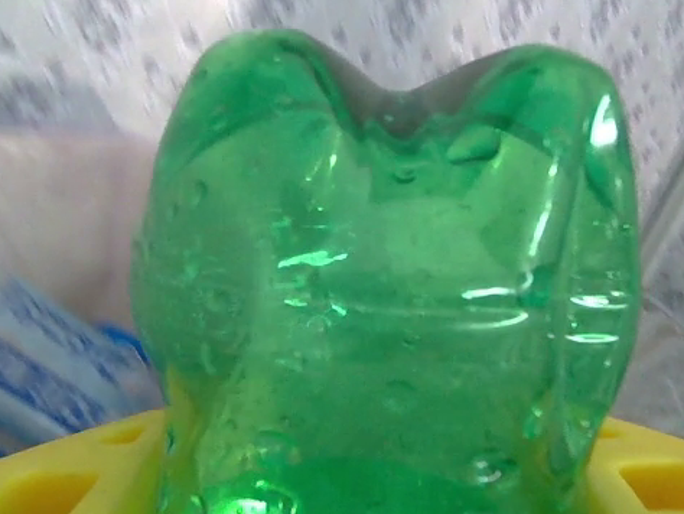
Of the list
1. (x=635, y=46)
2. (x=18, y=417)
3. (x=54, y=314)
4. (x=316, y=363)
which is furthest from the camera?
(x=635, y=46)

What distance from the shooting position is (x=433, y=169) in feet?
0.217

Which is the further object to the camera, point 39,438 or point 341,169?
point 39,438

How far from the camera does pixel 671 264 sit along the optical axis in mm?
830

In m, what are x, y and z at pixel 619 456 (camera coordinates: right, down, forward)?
(0.035, 0.025, 0.071)

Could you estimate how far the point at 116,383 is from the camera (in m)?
0.270

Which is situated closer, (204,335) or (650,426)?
(204,335)

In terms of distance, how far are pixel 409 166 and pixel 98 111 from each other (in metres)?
0.384

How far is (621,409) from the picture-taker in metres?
0.620

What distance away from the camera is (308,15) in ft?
1.360

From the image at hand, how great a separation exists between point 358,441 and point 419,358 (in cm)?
1.1

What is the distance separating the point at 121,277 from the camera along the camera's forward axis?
0.402 meters

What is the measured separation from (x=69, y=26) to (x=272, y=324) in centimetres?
36.6

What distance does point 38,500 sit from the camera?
0.075 meters

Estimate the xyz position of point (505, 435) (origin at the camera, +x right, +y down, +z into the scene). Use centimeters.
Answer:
(1.8, 1.9, 6.2)

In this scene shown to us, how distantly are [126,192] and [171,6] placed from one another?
12.9 centimetres

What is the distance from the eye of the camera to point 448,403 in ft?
0.203

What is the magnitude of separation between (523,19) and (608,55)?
0.457ft

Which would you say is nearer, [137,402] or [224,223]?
[224,223]

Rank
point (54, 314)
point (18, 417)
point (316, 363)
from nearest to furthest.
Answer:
point (316, 363), point (18, 417), point (54, 314)

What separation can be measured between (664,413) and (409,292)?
68.1cm

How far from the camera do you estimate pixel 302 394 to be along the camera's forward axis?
63 millimetres

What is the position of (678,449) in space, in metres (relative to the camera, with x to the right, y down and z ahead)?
(0.043, 0.025, 0.073)
